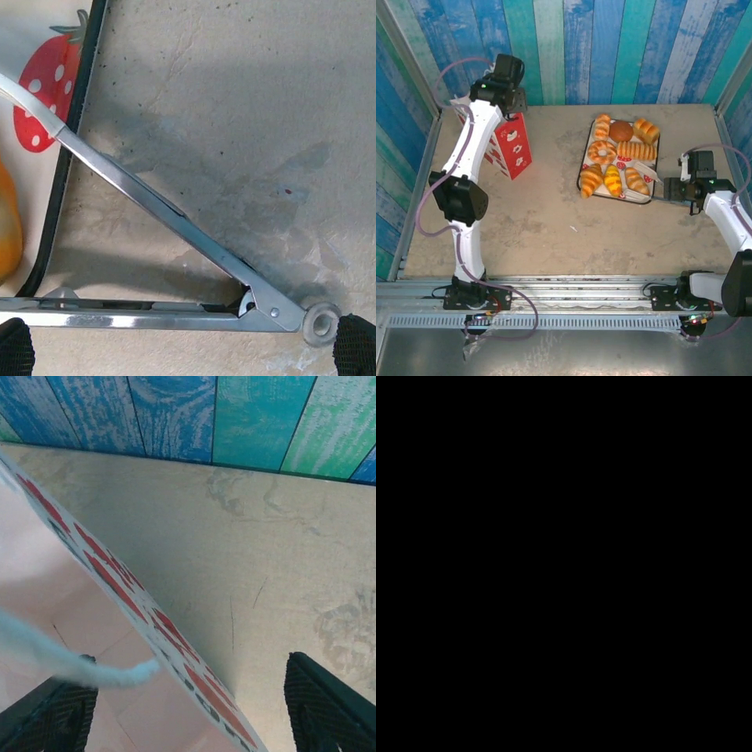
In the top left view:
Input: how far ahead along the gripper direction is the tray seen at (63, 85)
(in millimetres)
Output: 129 millimetres
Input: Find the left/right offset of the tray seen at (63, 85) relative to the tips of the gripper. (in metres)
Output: Left 0.063 metres
